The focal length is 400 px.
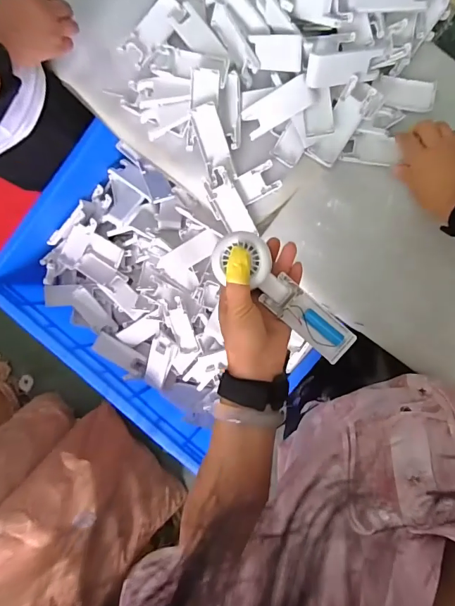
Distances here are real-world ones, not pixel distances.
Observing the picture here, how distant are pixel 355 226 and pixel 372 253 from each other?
47 mm

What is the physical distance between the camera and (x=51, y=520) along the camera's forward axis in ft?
3.472

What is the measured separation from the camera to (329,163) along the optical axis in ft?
1.703

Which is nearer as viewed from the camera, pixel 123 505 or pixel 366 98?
pixel 366 98

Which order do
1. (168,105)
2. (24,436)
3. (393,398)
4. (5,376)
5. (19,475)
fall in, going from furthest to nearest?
1. (5,376)
2. (24,436)
3. (19,475)
4. (168,105)
5. (393,398)

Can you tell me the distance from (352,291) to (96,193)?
0.509 meters

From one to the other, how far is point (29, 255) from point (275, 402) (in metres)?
0.576

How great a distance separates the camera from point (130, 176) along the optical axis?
0.760 m

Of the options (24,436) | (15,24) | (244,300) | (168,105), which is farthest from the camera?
(24,436)

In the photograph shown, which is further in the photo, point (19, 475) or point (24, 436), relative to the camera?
point (24, 436)

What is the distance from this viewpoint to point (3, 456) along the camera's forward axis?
1.222 metres

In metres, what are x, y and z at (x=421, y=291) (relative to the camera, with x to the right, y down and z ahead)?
(0.286, -0.017, 0.540)

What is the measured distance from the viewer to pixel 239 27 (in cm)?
53.9

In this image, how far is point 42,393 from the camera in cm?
145.7

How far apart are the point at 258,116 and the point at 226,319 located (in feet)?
1.029

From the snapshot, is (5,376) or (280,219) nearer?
(280,219)

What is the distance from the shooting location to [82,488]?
1084 millimetres

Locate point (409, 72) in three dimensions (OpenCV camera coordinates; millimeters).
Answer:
(246, -309, 498)

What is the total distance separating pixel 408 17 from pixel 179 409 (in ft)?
2.255

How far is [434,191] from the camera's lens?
438 millimetres

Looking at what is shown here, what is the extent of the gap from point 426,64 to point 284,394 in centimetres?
46.8

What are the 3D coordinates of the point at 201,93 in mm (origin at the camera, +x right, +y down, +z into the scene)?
(-29, -286, 552)

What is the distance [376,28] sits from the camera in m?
0.465
